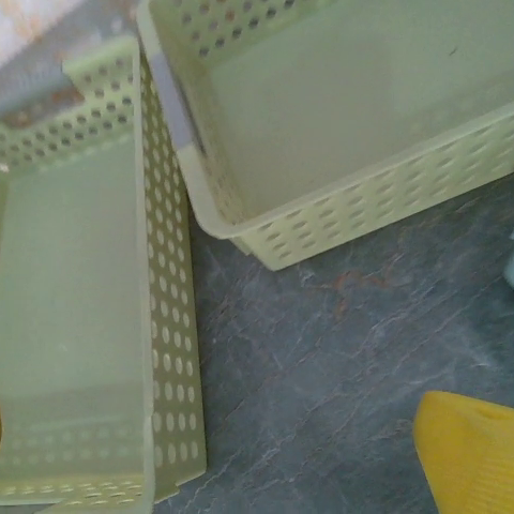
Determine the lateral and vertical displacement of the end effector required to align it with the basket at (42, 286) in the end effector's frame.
left: 13.7 cm and down: 10.3 cm
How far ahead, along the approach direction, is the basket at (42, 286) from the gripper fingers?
about 23.0 cm
